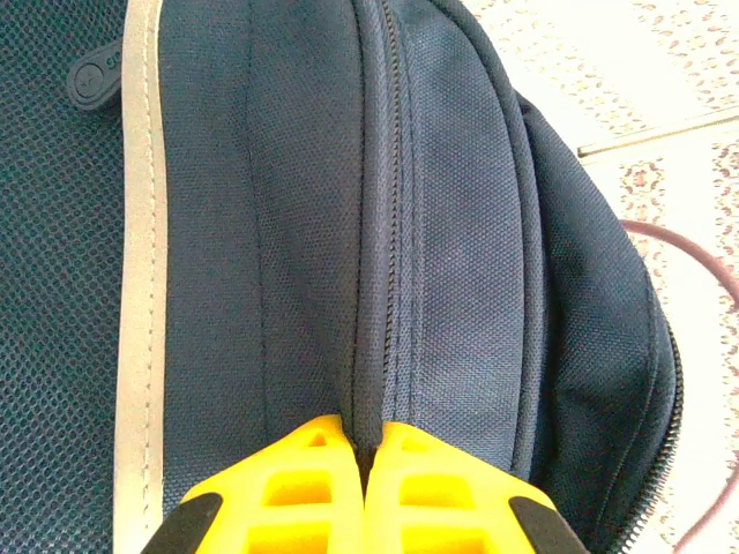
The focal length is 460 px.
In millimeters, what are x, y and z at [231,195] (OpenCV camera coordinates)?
(-32, -21, 110)

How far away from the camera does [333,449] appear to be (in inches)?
3.09

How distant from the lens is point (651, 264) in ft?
2.453

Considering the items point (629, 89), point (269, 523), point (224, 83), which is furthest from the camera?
point (629, 89)

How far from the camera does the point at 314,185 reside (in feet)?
0.313

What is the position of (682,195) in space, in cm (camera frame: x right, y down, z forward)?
(51.8, -13.8, 72.4)

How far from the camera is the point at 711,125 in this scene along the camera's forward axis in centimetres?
68.5

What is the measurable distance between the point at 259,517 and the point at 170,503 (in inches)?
2.02

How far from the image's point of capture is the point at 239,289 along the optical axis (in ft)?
0.354

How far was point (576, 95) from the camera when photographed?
2.099ft

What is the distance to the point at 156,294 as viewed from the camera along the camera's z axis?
10.7cm

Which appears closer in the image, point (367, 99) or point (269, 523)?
point (269, 523)

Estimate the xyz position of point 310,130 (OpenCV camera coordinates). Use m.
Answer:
(-0.011, -0.032, 0.097)

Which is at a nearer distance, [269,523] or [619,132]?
[269,523]

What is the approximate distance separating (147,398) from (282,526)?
0.189 feet

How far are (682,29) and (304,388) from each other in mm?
623

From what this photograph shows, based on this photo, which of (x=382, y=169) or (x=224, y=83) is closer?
(x=382, y=169)

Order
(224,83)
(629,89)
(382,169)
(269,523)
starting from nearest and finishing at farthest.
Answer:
(269,523), (382,169), (224,83), (629,89)

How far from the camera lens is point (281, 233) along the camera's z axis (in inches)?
4.06

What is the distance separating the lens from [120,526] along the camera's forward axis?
98mm

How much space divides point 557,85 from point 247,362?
0.654 meters

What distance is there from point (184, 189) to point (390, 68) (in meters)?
0.057

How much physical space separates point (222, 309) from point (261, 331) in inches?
0.42
